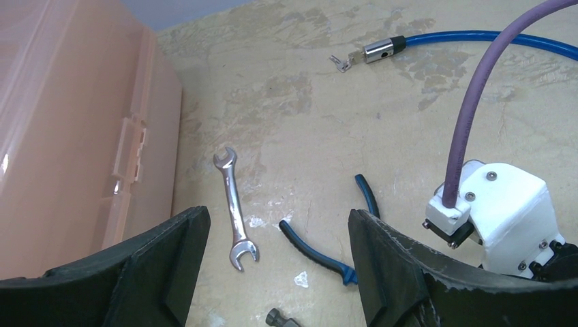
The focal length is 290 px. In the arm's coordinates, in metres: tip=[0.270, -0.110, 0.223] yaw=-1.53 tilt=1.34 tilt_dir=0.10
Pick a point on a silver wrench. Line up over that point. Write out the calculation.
Silver wrench: at (243, 245)
Where the gripper would land: (329, 273)
Offset right in the picture ≈ -0.103 m
Offset up in the picture ≈ 0.035 m
Picture right, in the arm's axes = (cos(yaw), sin(yaw)) = (cos(-1.53), sin(-1.53)) = (0.041, -0.999)
Picture up, in the arm's axes = (-sin(yaw), cos(yaw)) = (0.999, 0.041)
Move = offset right * picture right + offset up * picture up = -0.103 * (0.041, -0.999) + 0.035 * (0.999, 0.041) = (0.031, 0.104) m
New position = tip + move = (0.270, -0.110) + (0.031, 0.104) = (0.301, -0.006) m
Distance to move = sqrt(0.031^2 + 0.104^2) = 0.109 m
Lined up already (within 0.02 m)? 0.109 >= 0.02, so no
